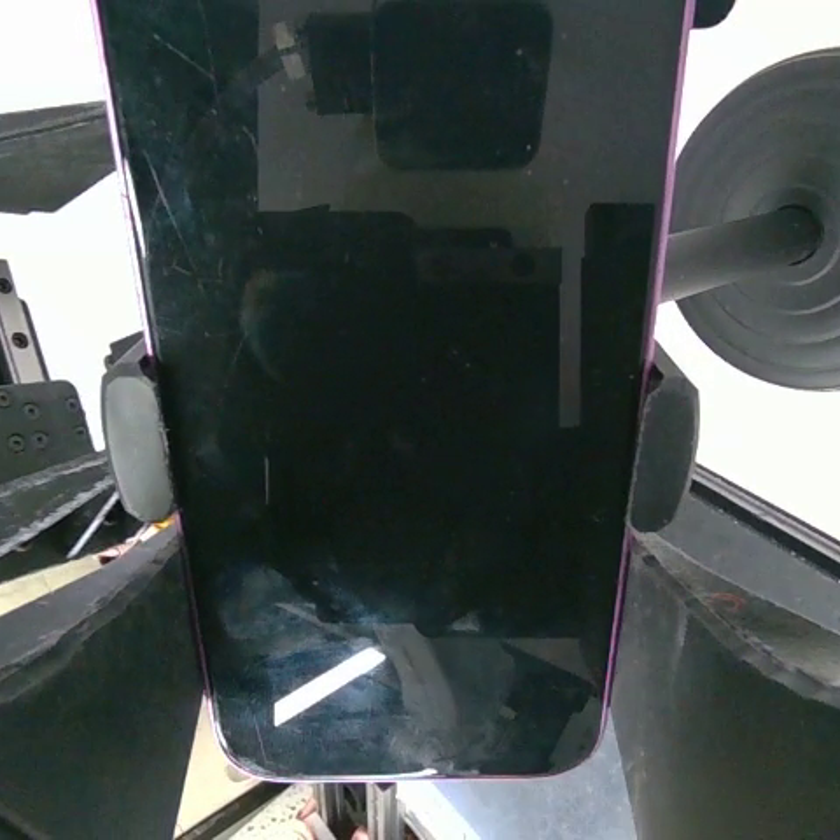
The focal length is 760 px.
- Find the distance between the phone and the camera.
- 3.7 inches.
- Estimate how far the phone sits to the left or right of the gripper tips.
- Right 0.2 inches.
